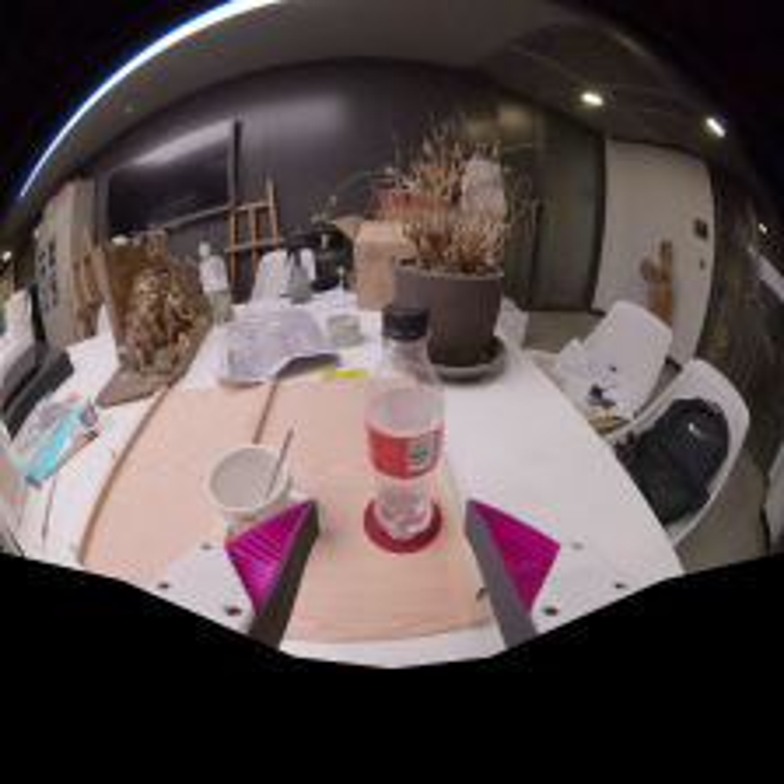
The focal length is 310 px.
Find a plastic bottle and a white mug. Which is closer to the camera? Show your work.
Plastic bottle: pixel (404, 418), depth ≈ 20.7 cm
White mug: pixel (239, 484), depth ≈ 30.2 cm
Depths: 20.7 < 30.2
Closer: plastic bottle
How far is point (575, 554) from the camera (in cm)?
8.2
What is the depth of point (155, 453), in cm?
38.7
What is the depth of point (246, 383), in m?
0.566
